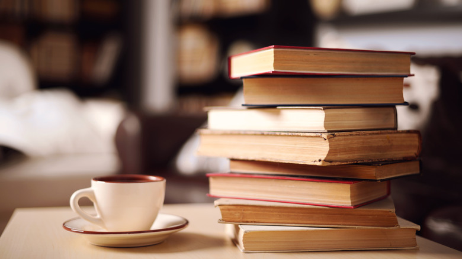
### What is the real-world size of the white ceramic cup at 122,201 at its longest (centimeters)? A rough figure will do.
Estimated 10 cm.

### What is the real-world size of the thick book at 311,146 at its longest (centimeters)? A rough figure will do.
Estimated 25 cm.

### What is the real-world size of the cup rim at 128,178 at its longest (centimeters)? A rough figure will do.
Estimated 8 cm.

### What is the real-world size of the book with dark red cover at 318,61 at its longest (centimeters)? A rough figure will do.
Estimated 20 cm.

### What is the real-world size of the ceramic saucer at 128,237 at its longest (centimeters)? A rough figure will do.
Estimated 14 cm.

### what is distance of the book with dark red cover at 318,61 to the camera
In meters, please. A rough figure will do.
Roughly 0.81 m from the viewpoint.

